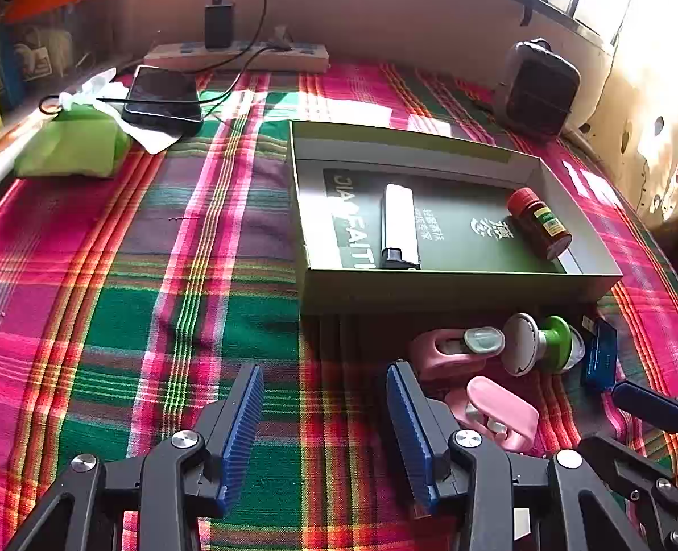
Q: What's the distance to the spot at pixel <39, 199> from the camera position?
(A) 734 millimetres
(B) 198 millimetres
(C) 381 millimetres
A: (B)
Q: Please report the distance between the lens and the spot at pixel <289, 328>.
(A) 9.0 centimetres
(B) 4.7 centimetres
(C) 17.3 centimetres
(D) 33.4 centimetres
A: (C)
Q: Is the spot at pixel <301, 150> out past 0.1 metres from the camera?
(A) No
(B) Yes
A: (B)
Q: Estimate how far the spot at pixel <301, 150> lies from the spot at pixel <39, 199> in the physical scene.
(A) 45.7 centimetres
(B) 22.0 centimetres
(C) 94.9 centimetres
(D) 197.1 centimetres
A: (B)
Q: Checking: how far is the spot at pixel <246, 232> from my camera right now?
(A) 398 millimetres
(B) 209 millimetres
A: (B)
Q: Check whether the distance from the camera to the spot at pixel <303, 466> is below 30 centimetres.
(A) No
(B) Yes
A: (B)
